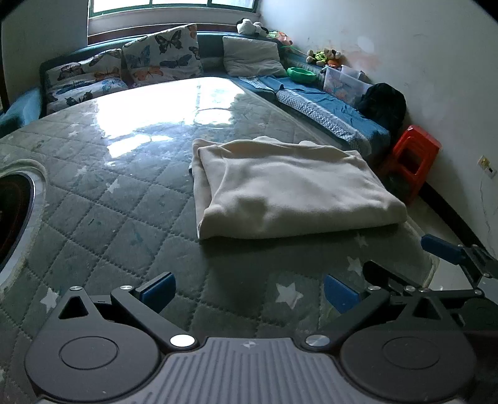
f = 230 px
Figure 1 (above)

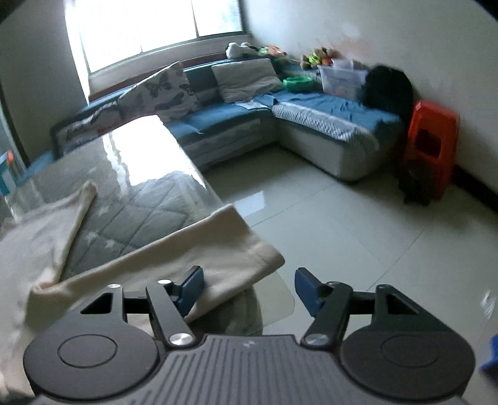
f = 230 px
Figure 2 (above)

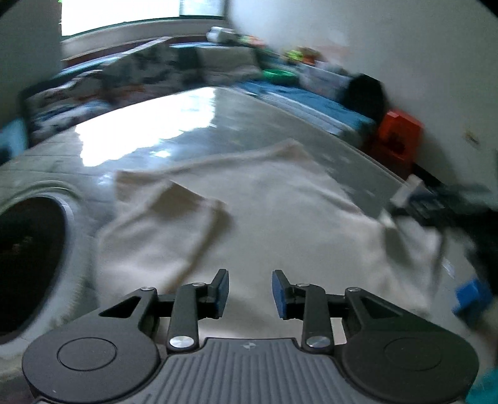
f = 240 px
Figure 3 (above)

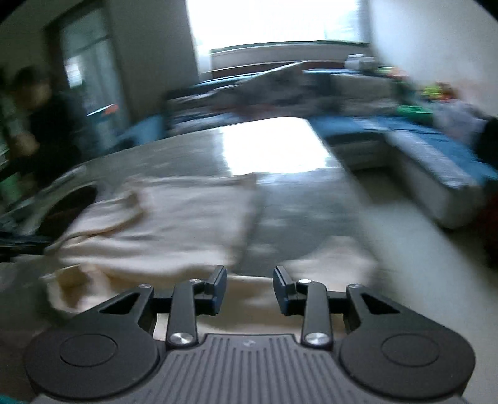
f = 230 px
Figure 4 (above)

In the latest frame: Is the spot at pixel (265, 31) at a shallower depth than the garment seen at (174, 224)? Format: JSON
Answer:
{"value": false}
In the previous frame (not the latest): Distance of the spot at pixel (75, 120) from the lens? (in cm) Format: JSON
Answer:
{"value_cm": 111}
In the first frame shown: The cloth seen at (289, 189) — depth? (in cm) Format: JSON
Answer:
{"value_cm": 25}
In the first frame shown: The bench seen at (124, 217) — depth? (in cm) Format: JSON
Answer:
{"value_cm": 22}
